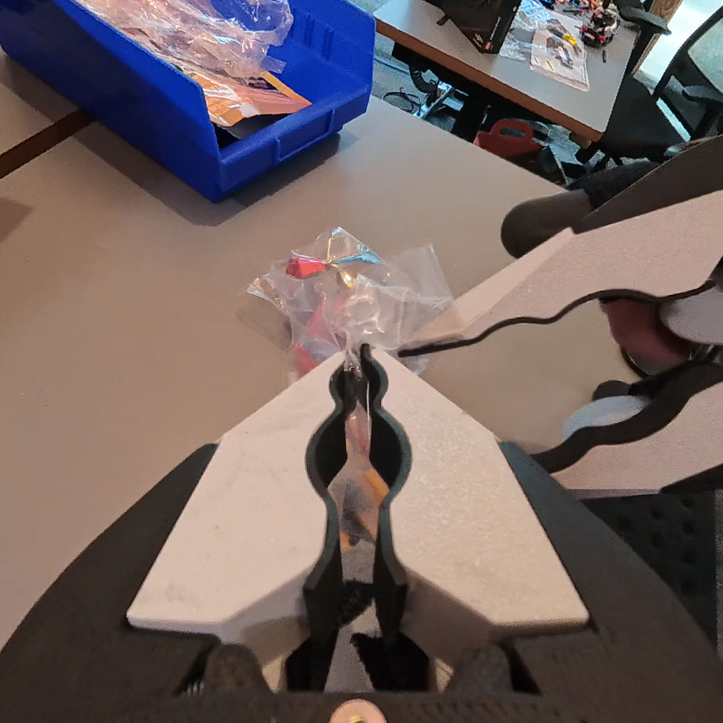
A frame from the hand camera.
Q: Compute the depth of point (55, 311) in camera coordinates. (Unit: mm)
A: 331 millimeters
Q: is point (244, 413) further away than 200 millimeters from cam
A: Yes
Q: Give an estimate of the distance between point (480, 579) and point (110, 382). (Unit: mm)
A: 304 millimeters
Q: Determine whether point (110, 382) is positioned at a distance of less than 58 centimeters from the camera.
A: Yes
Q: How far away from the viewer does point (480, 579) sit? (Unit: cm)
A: 6.6 centimeters
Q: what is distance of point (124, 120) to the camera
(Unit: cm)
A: 42.3 centimeters
